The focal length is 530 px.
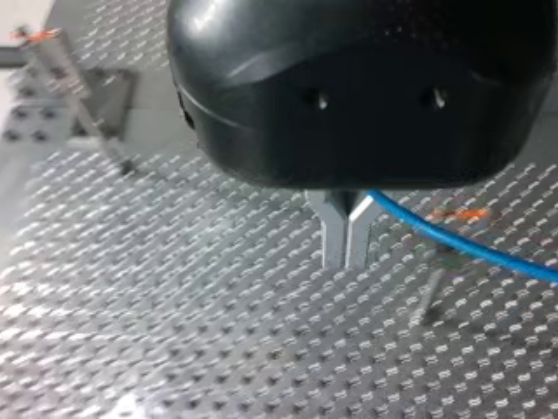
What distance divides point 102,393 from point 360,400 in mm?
199

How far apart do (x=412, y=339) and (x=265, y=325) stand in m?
0.118

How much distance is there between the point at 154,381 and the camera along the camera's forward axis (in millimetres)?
417

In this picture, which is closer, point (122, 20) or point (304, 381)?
point (304, 381)

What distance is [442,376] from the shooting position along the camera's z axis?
15.77 inches

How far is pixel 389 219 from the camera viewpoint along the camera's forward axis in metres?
0.477

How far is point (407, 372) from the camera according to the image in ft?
1.323

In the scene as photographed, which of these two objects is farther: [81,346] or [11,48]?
[11,48]

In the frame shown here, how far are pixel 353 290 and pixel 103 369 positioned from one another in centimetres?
21.0

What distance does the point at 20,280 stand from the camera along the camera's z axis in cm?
47.1

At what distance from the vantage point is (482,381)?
0.395m

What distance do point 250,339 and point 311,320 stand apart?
0.170 ft

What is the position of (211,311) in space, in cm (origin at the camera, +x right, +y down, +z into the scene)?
(-5.6, 8.5, 44.3)

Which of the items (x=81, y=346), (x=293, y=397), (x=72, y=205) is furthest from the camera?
(x=72, y=205)

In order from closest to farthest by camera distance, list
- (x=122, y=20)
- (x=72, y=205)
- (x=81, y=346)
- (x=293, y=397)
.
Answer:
(x=293, y=397) → (x=81, y=346) → (x=72, y=205) → (x=122, y=20)

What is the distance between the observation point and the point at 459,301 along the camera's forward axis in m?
0.430

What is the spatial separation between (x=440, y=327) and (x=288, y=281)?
0.426 ft

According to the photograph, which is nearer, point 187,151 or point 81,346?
point 81,346

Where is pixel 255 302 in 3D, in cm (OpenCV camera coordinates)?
(-2.0, 7.8, 44.2)

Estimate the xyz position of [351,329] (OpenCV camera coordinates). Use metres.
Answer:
(0.059, 0.097, 0.425)

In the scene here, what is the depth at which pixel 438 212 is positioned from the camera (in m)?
0.473

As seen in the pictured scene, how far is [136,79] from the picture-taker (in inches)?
23.19

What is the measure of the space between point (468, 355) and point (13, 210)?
0.425 m
